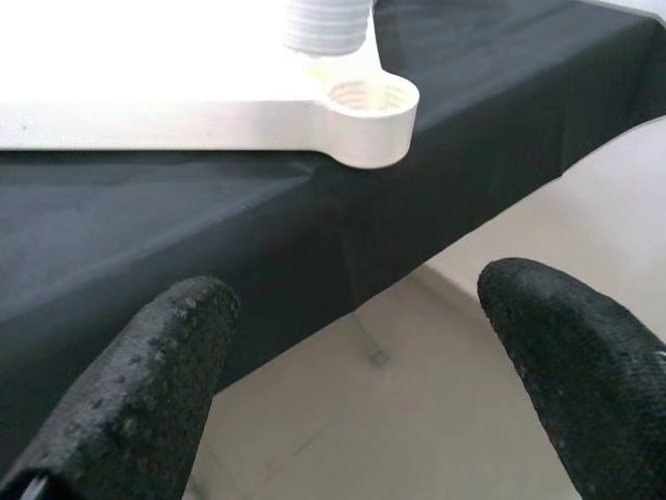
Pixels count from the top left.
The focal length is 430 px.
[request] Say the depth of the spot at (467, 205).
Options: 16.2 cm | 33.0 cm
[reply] 33.0 cm
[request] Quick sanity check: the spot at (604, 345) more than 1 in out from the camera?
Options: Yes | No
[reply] Yes
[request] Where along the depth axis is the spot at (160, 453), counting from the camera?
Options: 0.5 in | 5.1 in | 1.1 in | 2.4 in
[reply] 2.4 in
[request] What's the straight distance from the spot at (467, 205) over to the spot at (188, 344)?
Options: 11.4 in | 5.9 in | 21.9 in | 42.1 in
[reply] 11.4 in
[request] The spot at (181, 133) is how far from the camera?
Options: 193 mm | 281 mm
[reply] 281 mm
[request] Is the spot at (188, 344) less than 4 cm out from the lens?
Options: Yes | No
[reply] No
